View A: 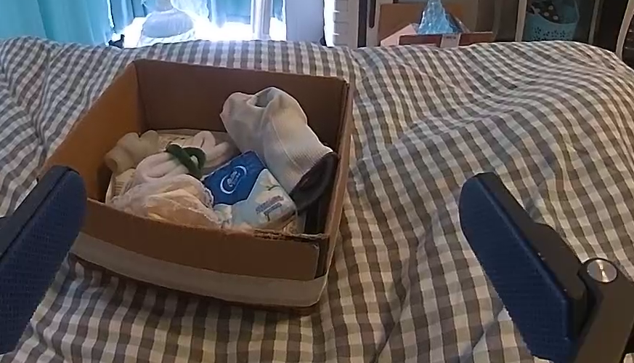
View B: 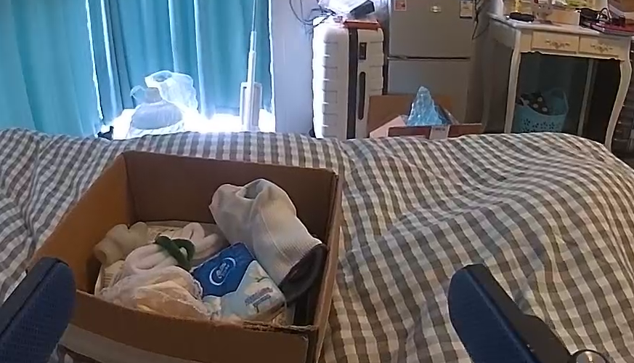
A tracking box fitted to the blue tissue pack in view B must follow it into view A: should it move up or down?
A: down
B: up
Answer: B
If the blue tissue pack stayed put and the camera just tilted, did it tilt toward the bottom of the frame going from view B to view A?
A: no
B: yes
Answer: B
